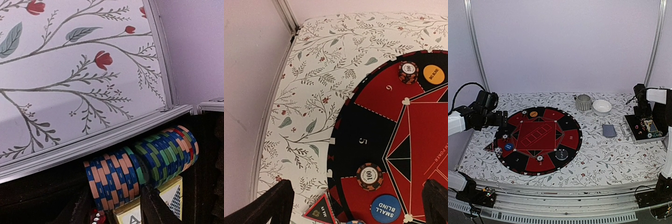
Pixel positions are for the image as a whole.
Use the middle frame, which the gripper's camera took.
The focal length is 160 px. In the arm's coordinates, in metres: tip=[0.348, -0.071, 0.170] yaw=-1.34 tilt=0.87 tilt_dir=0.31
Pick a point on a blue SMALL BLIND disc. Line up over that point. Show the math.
Blue SMALL BLIND disc: at (386, 208)
Where the gripper would land: (368, 183)
Offset right in the image ≈ 0.028 m
Offset up in the image ≈ -0.044 m
Image right, in the arm's axes = (cos(yaw), sin(yaw)) = (cos(-1.34), sin(-1.34)) = (0.229, -0.973)
Image up, in the arm's axes = (-sin(yaw), cos(yaw)) = (0.973, 0.229)
Move = offset right × image right + offset up × image up = 0.028 × (0.229, -0.973) + (-0.044) × (0.973, 0.229) = (-0.036, -0.037) m
Goal = tip + move = (0.348, -0.071) + (-0.036, -0.037) = (0.312, -0.108) m
Length of the move = √((-0.036)² + (-0.037)²) = 0.052 m
Lined up before the move (within 0.02 m)? 0.052 ≥ 0.02, so no
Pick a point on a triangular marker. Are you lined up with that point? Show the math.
Triangular marker: at (320, 213)
Where the gripper would land: (368, 183)
Offset right in the image ≈ -0.078 m
Offset up in the image ≈ -0.055 m
Image right, in the arm's axes = (cos(yaw), sin(yaw)) = (cos(-1.34), sin(-1.34)) = (0.229, -0.973)
Image up, in the arm's axes = (-sin(yaw), cos(yaw)) = (0.973, 0.229)
Move = offset right × image right + offset up × image up = -0.078 × (0.229, -0.973) + (-0.055) × (0.973, 0.229) = (-0.071, 0.063) m
Goal = tip + move = (0.348, -0.071) + (-0.071, 0.063) = (0.277, -0.008) m
Length of the move = √((-0.071)² + 0.063²) = 0.095 m
Lined up (within 0.02 m)? 0.095 ≥ 0.02, so no
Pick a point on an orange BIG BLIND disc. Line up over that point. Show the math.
Orange BIG BLIND disc: at (434, 74)
Where the gripper would land: (368, 183)
Offset right in the image ≈ 0.147 m
Offset up in the image ≈ 0.200 m
Image right, in the arm's axes = (cos(yaw), sin(yaw)) = (cos(-1.34), sin(-1.34)) = (0.229, -0.973)
Image up, in the arm's axes = (-sin(yaw), cos(yaw)) = (0.973, 0.229)
Move = offset right × image right + offset up × image up = 0.147 × (0.229, -0.973) + 0.200 × (0.973, 0.229) = (0.228, -0.097) m
Goal = tip + move = (0.348, -0.071) + (0.228, -0.097) = (0.576, -0.168) m
Length of the move = √(0.228² + (-0.097)²) = 0.248 m
Lined up before the move (within 0.02 m)? 0.248 ≥ 0.02, so no
